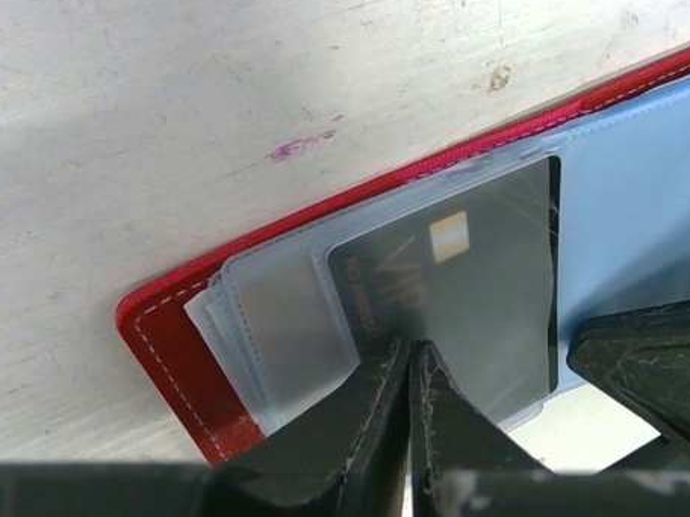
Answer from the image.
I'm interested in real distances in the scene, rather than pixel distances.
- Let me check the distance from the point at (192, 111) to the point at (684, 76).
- About 4.3 inches
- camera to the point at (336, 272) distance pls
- About 5.3 inches
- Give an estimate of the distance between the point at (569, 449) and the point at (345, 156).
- About 6.6 inches
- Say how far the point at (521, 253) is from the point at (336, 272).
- About 1.8 inches
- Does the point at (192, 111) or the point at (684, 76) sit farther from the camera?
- The point at (684, 76)
